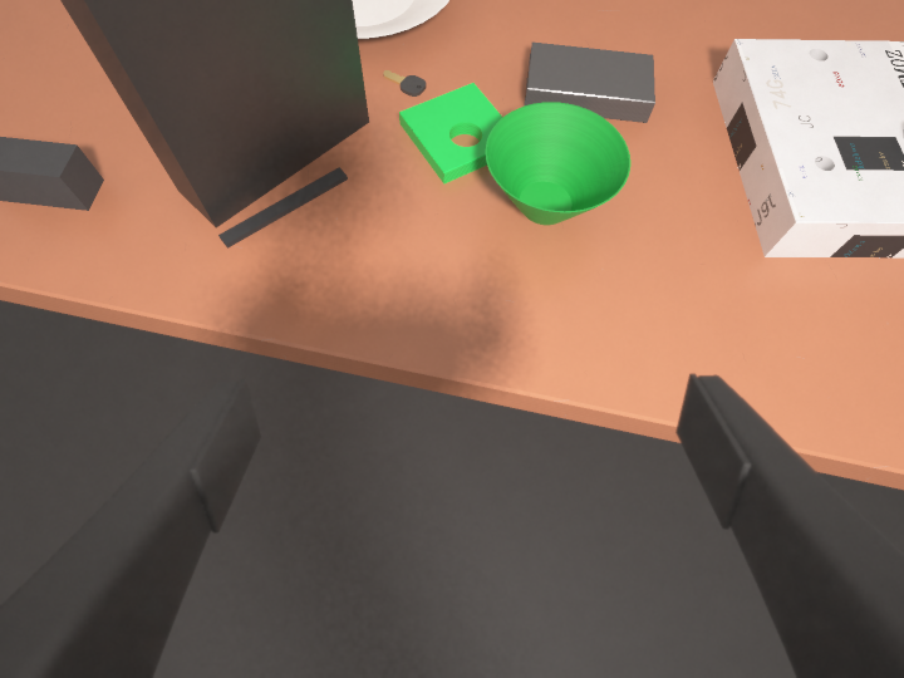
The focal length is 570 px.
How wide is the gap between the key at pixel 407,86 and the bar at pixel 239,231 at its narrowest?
about 9.3 cm

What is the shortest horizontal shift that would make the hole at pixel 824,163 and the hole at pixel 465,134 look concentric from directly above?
about 24.4 cm

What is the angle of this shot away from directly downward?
about 26°

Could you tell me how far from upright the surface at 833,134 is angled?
about 90°

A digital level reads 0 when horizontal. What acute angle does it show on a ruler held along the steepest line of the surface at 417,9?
about 25°

